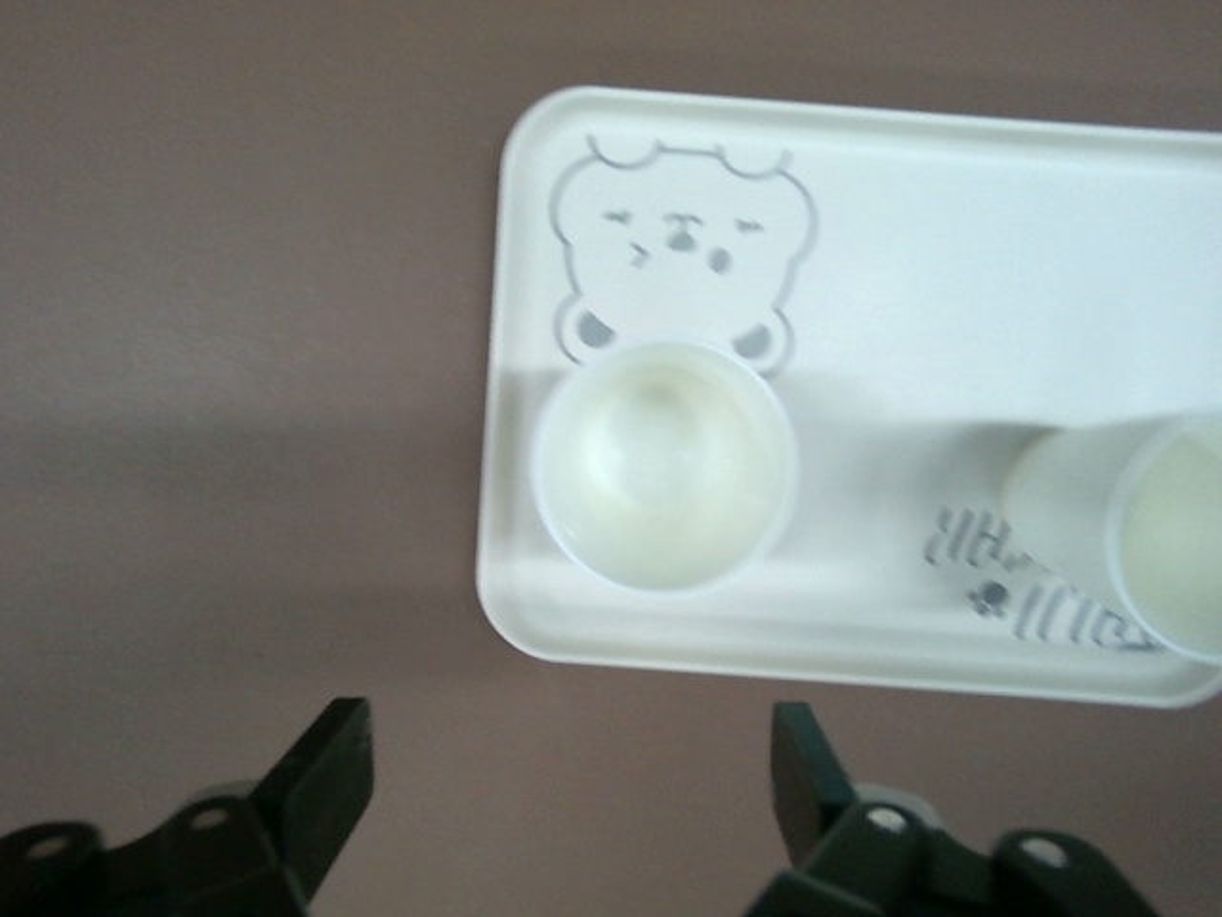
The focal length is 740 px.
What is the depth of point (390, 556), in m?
0.30
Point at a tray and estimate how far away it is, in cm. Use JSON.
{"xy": [944, 285], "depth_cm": 29.0}
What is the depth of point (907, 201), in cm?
28.7
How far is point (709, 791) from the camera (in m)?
0.31
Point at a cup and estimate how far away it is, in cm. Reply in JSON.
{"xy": [663, 449], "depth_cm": 29.5}
